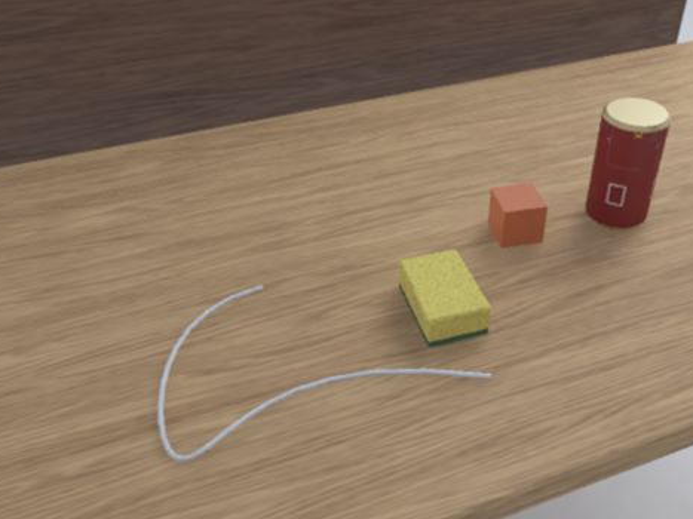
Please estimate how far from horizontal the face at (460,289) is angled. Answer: 0°
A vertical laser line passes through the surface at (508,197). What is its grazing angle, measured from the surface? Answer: 89°
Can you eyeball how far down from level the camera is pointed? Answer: 38°
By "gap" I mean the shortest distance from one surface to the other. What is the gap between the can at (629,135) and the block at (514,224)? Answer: 6.2 cm
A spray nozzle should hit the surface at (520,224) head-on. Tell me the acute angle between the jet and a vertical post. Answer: 90°
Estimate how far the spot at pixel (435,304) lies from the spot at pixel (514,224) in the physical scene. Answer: 14.9 cm
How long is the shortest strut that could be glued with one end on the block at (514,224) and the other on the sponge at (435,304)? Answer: 6.5 cm
